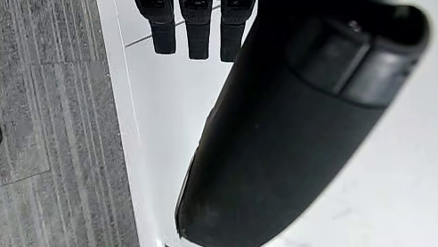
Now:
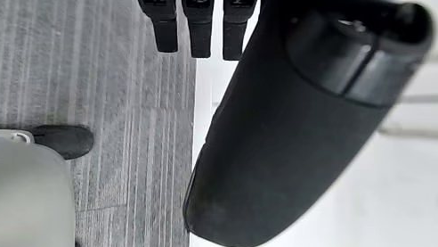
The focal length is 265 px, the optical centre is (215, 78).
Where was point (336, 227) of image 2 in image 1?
hidden
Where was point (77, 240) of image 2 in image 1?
[0, 218]
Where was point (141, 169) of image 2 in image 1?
[60, 131]
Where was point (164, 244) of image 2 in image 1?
[104, 199]
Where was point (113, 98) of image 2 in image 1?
[3, 58]
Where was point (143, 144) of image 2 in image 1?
[55, 104]
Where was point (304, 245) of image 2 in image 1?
hidden
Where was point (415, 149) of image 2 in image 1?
hidden
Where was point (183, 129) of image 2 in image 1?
[100, 82]
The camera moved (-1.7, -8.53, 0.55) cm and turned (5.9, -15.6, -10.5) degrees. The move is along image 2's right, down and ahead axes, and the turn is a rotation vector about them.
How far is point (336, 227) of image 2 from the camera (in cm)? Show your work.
In image 1: hidden, so can't triangulate
Estimated depth ≈ 30.3 cm
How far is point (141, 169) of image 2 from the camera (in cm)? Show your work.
In image 1: (60, 131)
Lens distortion: small
Corrected for the turn = (60, 131) rotated by (-5.9, 15.6, 10.5) degrees = (135, 132)
Shift in y = 132 - 169 = -37 px
Pixels from centre = 132 - 78 = 54 px
Depth = (focal length × move down - pixels from centre × move ahead) / shift = (265 × (-8.53) - 54 × 0.55) / (-37) = (-2260.45 - 29.7) / (-37) = -2290.15 / (-37) = 61.9 cm
